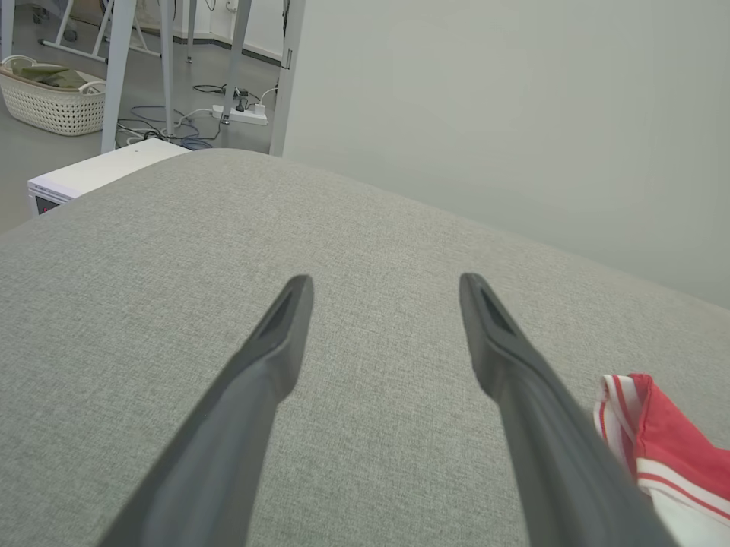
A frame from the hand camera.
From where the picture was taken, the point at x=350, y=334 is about 0.267 meters away.
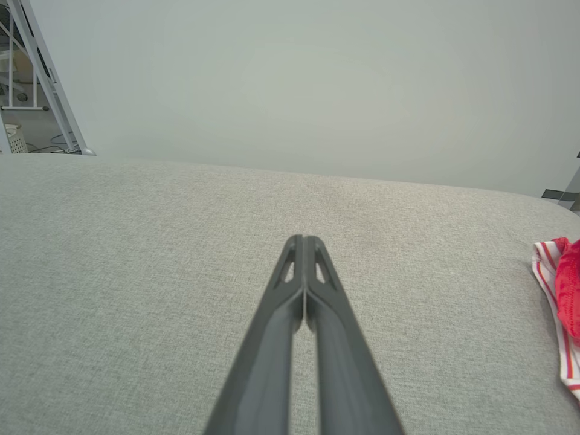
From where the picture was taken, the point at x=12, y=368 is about 0.212 meters away.
